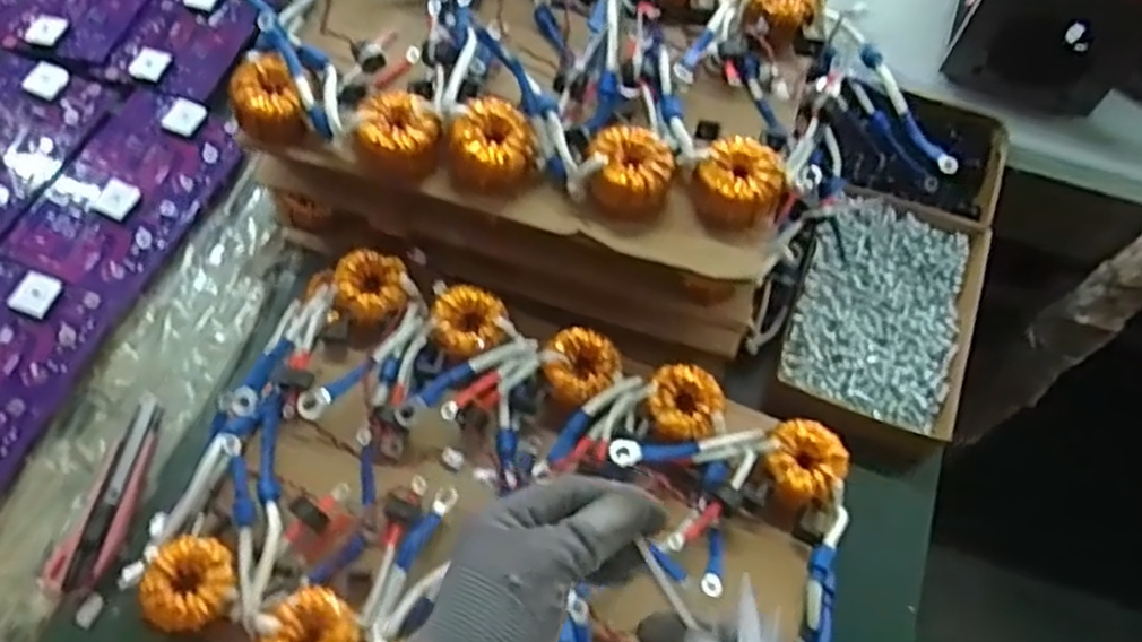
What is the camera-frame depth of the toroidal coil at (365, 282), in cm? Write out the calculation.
Edges: (367, 248), (367, 326)
Physical span across the view ~ 6.0 cm
Apparent span = 326 - 248 = 78 px
Focal length ~ 850 px
Depth = focal length * physical span / apparent span = 850 * 6.0 / 78 = 65.4 cm
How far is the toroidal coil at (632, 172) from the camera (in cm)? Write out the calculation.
Edges: (631, 124), (631, 220)
Physical span across the view ~ 6.8 cm
Apparent span = 220 - 124 = 96 px
Depth = focal length * physical span / apparent span = 850 * 6.8 / 96 = 60.2 cm
